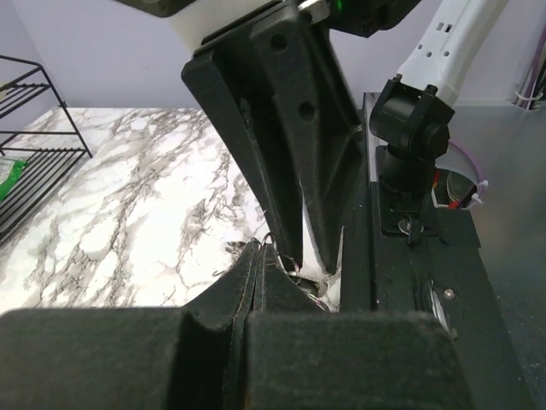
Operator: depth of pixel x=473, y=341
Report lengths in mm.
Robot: 314 millimeters
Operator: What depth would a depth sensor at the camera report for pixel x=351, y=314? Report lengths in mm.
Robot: 34 millimeters
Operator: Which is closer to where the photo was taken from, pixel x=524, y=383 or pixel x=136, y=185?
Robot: pixel x=524, y=383
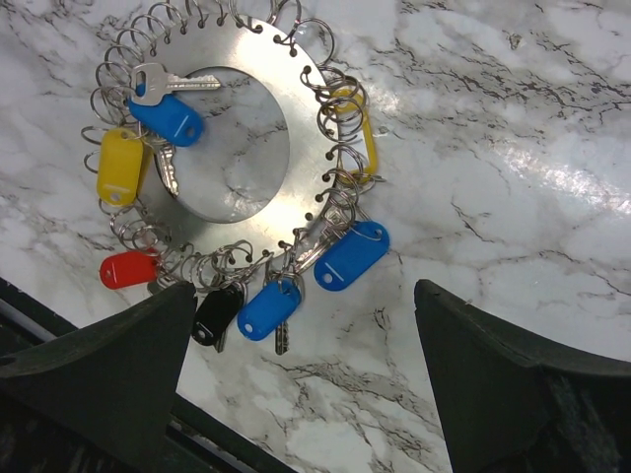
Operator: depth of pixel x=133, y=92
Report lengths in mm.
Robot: 218 millimeters
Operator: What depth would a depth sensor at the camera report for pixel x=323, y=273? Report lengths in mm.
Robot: 216 millimeters
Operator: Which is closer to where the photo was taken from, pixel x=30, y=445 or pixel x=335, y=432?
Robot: pixel x=30, y=445
